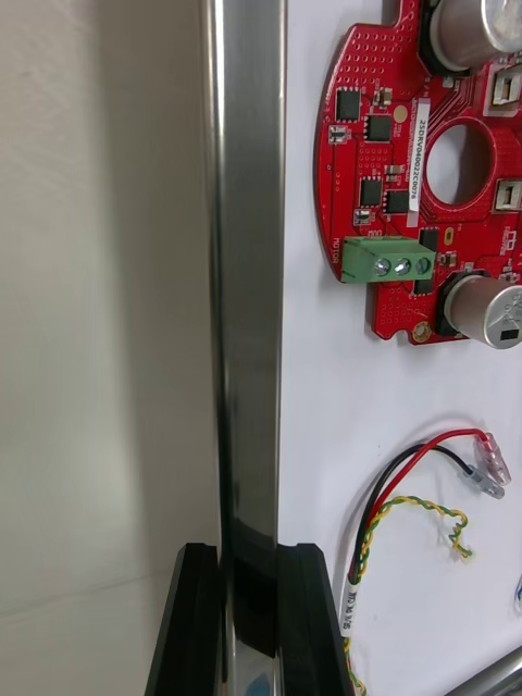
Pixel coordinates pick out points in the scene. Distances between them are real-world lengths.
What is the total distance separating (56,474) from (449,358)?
130 mm

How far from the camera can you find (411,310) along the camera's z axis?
0.135m

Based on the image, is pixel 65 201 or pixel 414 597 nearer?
pixel 65 201

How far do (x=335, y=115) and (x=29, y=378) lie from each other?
99 mm

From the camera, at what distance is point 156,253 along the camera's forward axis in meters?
0.102

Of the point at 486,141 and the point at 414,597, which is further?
the point at 414,597

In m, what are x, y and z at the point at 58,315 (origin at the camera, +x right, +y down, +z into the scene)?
(-0.044, -0.007, 0.098)

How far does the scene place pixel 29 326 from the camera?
97mm

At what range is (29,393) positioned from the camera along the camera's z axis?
10.1cm

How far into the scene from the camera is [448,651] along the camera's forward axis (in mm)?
219

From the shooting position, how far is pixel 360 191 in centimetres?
11.7

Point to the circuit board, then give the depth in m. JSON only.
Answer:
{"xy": [434, 173], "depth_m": 0.126}

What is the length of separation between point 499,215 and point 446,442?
8.4 cm

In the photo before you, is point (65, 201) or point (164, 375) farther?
point (164, 375)

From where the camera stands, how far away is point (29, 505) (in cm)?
11.0

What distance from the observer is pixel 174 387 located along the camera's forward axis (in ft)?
0.374

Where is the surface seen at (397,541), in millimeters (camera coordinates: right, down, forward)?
(59, 79, 174)

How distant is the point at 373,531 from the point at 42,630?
0.117m
